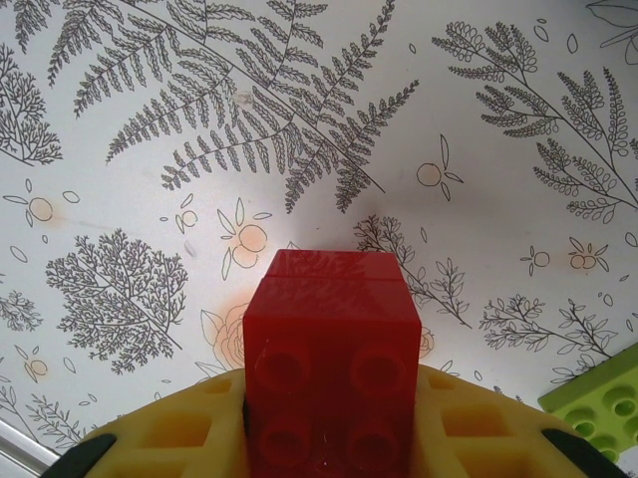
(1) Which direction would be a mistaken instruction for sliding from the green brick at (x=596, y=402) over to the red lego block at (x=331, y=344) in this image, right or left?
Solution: right
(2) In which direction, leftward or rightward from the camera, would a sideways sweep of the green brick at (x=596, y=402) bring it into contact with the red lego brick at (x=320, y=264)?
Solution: leftward
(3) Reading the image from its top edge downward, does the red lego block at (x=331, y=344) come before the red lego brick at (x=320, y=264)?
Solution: no
